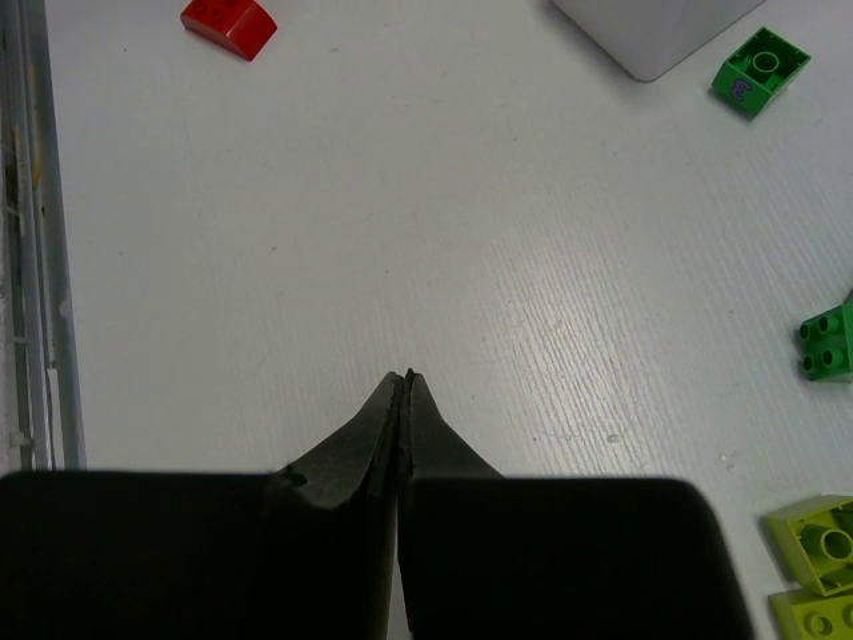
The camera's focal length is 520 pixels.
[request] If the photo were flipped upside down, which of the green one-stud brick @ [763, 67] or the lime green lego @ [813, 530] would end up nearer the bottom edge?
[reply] The green one-stud brick.
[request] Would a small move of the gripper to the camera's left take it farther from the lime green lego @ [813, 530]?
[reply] Yes.
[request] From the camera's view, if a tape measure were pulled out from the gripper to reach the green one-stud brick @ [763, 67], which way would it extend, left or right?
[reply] Right.
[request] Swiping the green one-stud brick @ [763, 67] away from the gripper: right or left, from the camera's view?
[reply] Right.
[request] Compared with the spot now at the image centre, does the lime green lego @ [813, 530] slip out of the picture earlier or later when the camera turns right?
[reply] Later.
